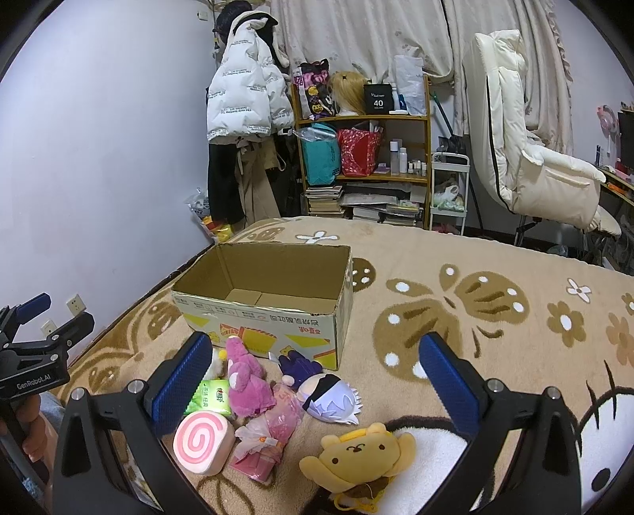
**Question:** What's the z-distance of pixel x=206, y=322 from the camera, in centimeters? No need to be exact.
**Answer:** ~32cm

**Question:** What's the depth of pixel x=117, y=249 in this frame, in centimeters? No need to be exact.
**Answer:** ~94cm

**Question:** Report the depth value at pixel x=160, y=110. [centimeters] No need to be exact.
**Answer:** ~95cm

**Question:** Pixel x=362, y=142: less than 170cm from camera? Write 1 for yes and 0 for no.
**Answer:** 1

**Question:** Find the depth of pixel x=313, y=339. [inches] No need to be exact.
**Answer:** ~11in

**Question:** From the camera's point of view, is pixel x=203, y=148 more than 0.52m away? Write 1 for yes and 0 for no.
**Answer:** 1

